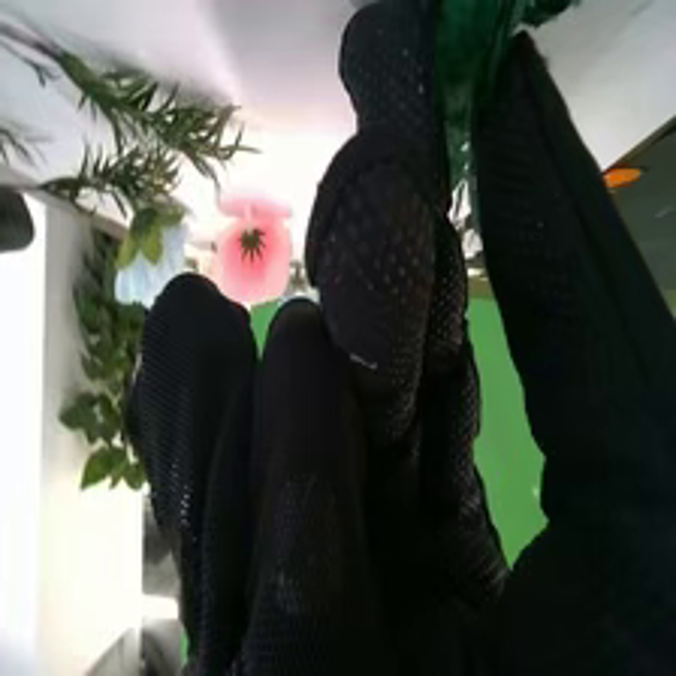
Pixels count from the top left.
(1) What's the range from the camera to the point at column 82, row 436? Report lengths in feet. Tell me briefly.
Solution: 8.5 ft, roughly.
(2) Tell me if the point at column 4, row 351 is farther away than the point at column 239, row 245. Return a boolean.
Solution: True
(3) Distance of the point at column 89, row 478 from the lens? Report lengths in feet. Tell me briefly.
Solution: 8.2 ft or so.
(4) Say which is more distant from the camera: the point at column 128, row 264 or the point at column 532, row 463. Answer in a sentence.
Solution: I'd go with the point at column 532, row 463.
